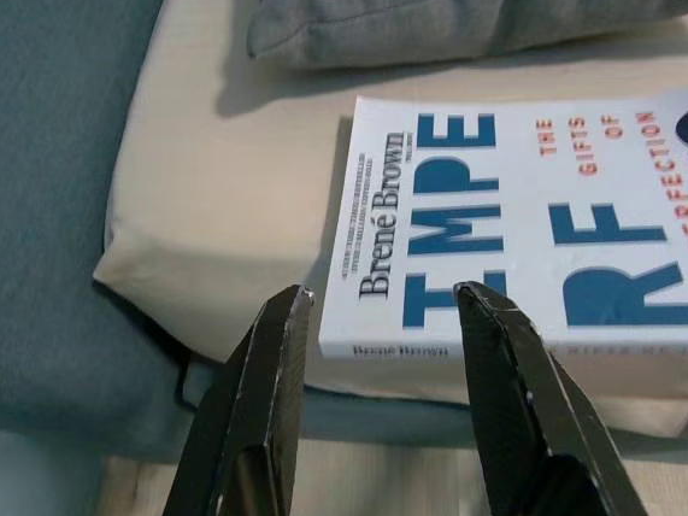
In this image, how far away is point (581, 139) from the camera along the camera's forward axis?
24.0 cm

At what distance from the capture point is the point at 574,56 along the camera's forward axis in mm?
267

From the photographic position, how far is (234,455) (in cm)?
6.6

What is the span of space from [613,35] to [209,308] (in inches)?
10.65

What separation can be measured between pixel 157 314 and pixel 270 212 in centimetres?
8.8

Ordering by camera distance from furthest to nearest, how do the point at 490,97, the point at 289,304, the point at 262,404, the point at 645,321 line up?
the point at 490,97 > the point at 645,321 > the point at 289,304 > the point at 262,404

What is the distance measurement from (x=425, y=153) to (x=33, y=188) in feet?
0.640

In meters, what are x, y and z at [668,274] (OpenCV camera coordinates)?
(0.135, 0.007, 0.202)

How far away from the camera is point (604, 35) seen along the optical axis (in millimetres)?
273

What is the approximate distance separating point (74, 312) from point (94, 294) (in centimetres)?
1.6

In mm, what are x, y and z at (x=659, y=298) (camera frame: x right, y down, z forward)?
(127, 16, 196)

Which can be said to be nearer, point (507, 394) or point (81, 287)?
point (507, 394)

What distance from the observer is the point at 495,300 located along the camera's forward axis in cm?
9.7

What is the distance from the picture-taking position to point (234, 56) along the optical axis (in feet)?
0.987

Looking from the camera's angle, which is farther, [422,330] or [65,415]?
[65,415]

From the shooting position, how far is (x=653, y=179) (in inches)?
8.88

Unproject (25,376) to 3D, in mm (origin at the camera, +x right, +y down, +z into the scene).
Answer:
(-157, 59, 243)

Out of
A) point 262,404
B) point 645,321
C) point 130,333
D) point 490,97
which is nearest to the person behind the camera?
point 262,404

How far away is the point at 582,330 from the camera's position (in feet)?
0.635

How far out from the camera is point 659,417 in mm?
301

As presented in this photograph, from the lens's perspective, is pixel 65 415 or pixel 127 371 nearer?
pixel 65 415

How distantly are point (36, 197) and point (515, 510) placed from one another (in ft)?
0.833
